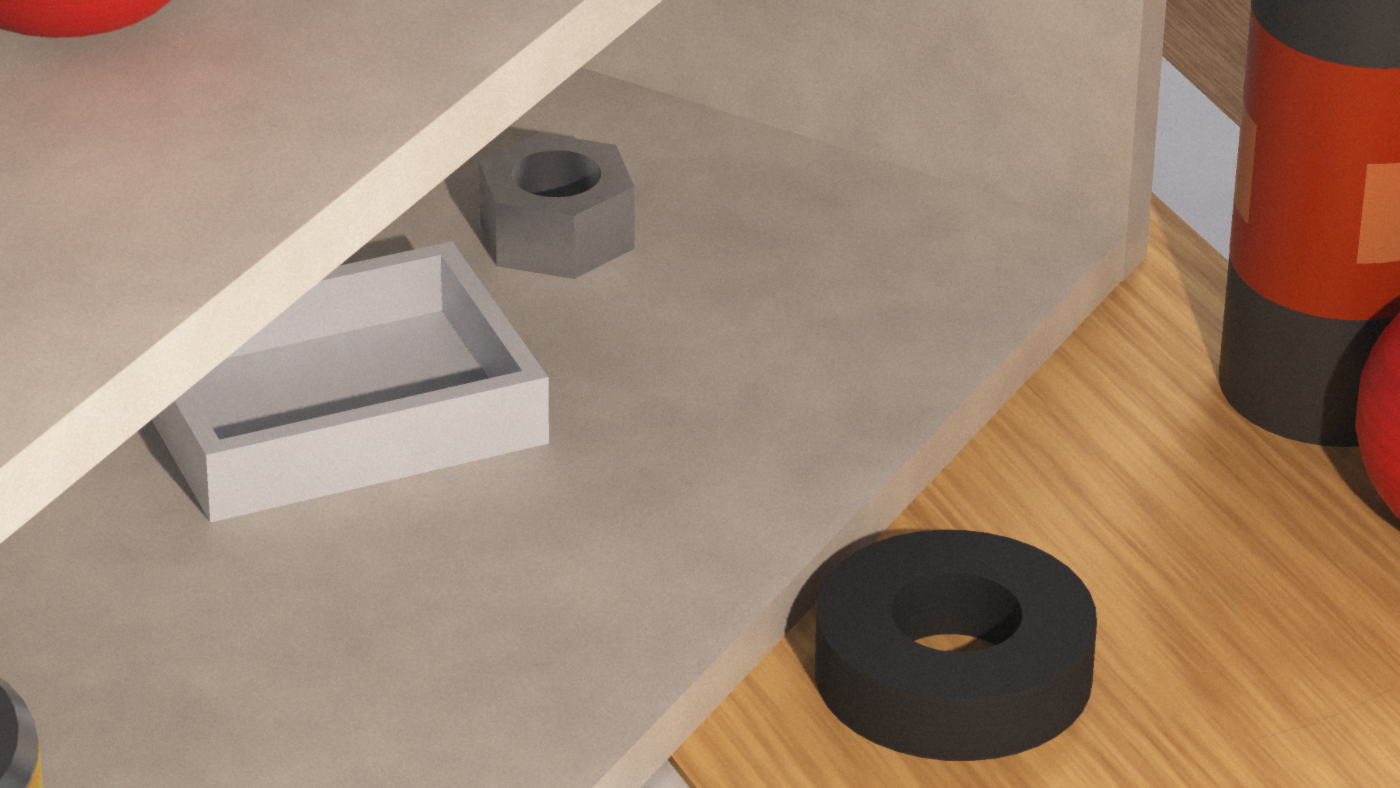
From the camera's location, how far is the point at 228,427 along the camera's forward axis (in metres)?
1.176

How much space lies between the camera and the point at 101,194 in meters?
0.878

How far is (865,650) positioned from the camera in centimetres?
109.9

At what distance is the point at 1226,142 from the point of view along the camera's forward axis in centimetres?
133.8

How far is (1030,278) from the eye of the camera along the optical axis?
1243 mm

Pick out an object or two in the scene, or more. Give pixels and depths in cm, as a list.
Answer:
- tray (360, 389): 119.0 cm

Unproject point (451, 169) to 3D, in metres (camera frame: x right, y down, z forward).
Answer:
(-0.050, -0.045, 0.914)

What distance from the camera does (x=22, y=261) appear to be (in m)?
0.858

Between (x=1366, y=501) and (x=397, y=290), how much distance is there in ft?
0.853

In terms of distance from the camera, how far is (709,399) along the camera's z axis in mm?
1194

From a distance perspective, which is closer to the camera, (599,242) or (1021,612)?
(1021,612)

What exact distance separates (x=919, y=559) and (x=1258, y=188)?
138mm

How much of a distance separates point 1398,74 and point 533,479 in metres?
0.240

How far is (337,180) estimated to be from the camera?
2.896 feet

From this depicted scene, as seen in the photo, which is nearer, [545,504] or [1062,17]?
[545,504]

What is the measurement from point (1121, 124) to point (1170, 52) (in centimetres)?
166.7

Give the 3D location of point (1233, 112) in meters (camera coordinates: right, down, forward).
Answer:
(0.330, -0.174, 2.835)

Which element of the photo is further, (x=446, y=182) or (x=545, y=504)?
(x=446, y=182)
